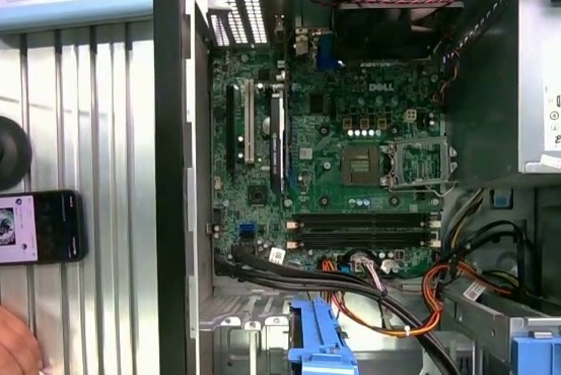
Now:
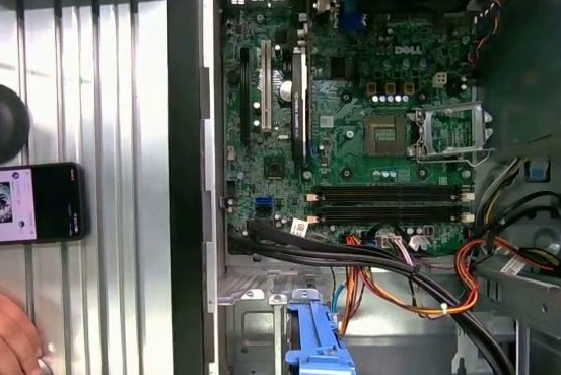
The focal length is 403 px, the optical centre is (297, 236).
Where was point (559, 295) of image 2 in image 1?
[503, 322]
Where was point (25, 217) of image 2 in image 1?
[28, 241]
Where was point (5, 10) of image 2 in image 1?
[10, 48]
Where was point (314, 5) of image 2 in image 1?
[294, 46]
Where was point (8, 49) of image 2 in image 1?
[12, 84]
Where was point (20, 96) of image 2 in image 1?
[23, 127]
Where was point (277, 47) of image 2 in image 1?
[260, 85]
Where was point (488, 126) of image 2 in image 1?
[453, 160]
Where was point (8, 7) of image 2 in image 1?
[12, 46]
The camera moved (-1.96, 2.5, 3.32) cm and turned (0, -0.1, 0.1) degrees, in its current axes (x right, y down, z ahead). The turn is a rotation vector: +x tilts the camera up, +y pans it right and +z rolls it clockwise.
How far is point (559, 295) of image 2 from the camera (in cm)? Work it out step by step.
In image 1: (503, 322)
Lens distortion: small
Corrected for the turn = (503, 322) rotated by (0, 0.1, -0.1) degrees = (504, 322)
Disparity in x = 504 − 559 = -55 px
Pixels from centre = 504 − 297 = 207 px
Depth = (focal length × move right − pixels from centre × move ahead) ÷ disparity = (403 × (-1.96) − 207 × 3.32) ÷ (-55) = (-789.88 − 687.24) ÷ (-55) = -1477.12 ÷ (-55) = 26.9 cm
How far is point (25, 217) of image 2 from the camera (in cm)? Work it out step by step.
In image 1: (28, 241)
Lens distortion: small
Corrected for the turn = (28, 241) rotated by (0, 0.1, -0.1) degrees = (29, 241)
Disparity in y = 241 − 217 = 24 px
Pixels from centre = 241 − 236 = 5 px
Depth = (focal length × move down − pixels from centre × move ahead) ÷ disparity = (403 × 2.5 − 5 × 3.32) ÷ 24 = (1007.5 − 16.6) ÷ 24 = 990.9 ÷ 24 = 41.3 cm
